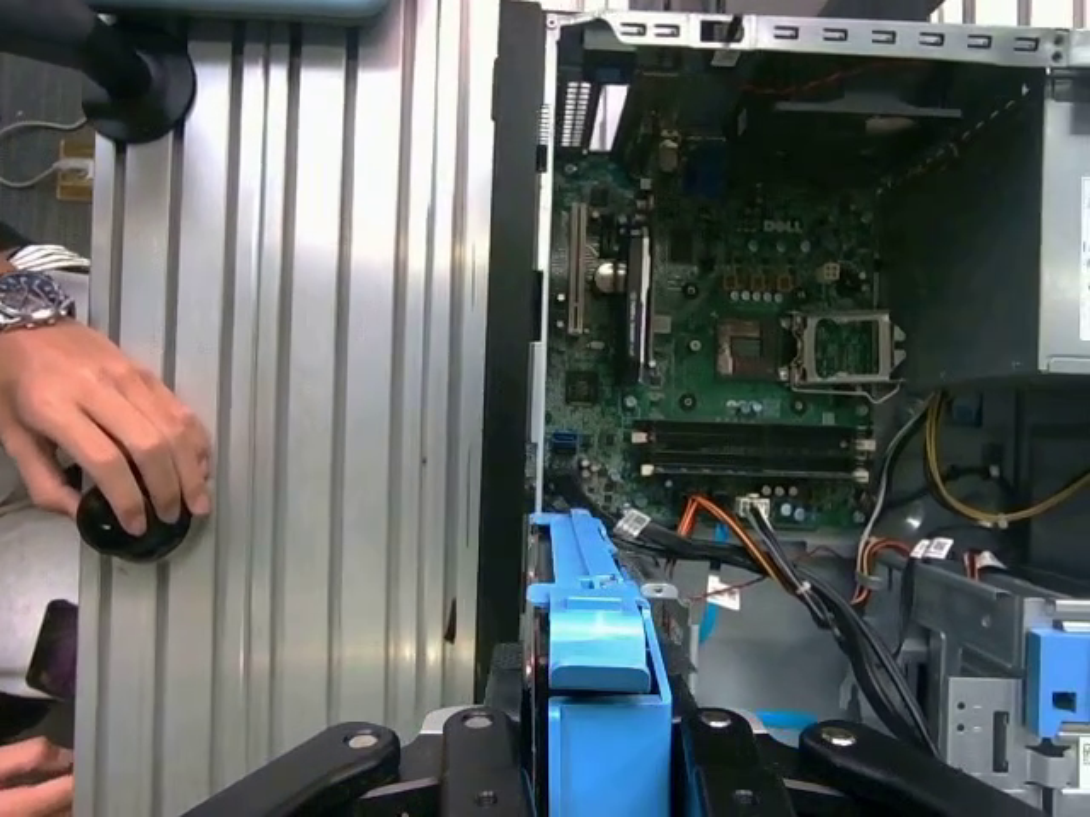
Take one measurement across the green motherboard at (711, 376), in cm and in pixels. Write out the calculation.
Actual span ≈ 19.7 cm
Edge pixels: (707, 494), (718, 200)
Apparent span = √((718 - 707)² + (494 - 200)²) = 294 px
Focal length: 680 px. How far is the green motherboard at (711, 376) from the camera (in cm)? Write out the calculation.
Depth = focal length · actual span / apparent span = 680 · 19.7 / 294 = 45.6 cm
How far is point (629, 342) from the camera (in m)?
0.38
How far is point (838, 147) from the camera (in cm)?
35.9
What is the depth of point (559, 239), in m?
0.45
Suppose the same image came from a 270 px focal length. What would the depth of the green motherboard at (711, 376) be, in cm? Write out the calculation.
Depth = focal length · actual span / apparent span = 270 · 19.7 / 294 = 18.1 cm
